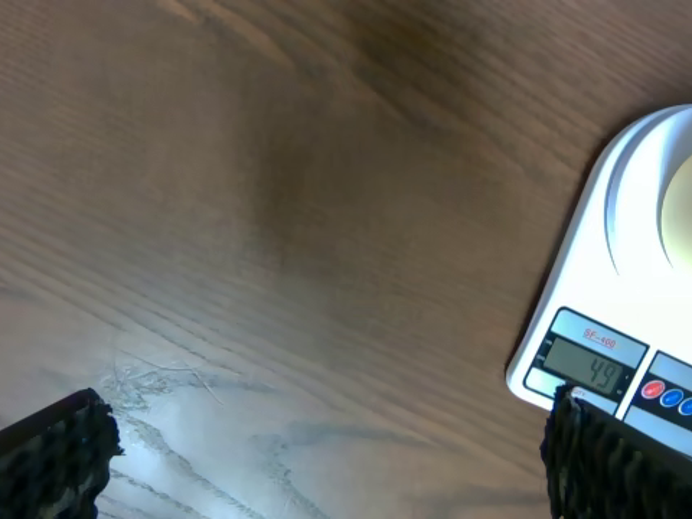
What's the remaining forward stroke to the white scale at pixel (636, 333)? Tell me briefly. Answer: 16.7cm more.
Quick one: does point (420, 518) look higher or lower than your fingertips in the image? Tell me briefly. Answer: Point (420, 518) is lower in the image.
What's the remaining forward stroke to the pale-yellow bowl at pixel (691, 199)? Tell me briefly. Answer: 16.0cm more.
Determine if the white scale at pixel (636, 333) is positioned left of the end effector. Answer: No
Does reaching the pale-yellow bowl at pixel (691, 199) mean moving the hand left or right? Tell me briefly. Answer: Right, I think.
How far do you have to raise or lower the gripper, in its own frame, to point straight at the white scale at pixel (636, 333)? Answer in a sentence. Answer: Shift 9.4cm down.
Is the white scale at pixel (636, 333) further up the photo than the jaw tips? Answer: Yes.
